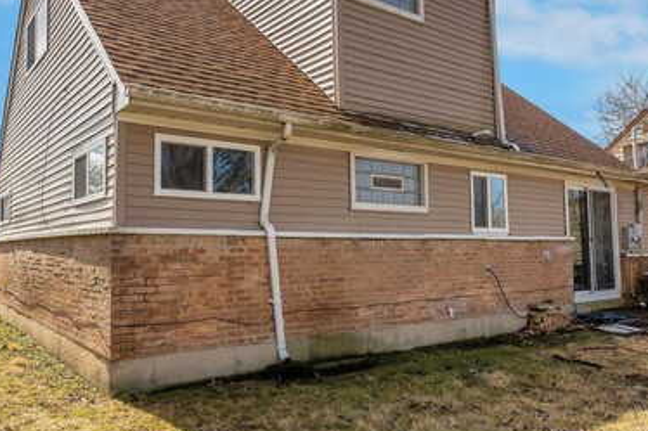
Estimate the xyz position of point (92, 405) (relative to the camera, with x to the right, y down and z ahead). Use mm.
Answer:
(-2312, 1893, 5589)

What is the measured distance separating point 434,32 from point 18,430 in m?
8.60

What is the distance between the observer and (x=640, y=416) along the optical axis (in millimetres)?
5878

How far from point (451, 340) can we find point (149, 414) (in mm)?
5374

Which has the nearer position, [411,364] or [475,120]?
[411,364]

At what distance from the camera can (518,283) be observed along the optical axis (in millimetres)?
10657

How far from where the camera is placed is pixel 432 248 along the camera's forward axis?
9092 mm

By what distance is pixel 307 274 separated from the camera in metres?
7.42

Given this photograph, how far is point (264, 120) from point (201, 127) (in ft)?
2.46

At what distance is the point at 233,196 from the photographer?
22.1ft

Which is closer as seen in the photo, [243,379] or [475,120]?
[243,379]

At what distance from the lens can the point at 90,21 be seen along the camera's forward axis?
6924 millimetres

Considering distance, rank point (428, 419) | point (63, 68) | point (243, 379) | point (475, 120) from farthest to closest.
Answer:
point (475, 120), point (63, 68), point (243, 379), point (428, 419)

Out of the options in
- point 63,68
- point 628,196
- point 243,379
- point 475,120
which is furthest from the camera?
point 628,196

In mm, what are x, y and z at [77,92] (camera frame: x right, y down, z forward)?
(-3408, -1698, 7463)

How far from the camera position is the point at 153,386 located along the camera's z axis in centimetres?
599

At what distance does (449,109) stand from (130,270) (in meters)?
6.55

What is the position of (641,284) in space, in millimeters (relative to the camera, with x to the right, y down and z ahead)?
(7241, 1548, 14039)

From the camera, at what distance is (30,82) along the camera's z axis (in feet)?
33.5

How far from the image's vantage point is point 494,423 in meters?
5.59

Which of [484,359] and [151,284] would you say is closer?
[151,284]

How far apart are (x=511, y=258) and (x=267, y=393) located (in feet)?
19.6

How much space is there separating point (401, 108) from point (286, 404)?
533 cm
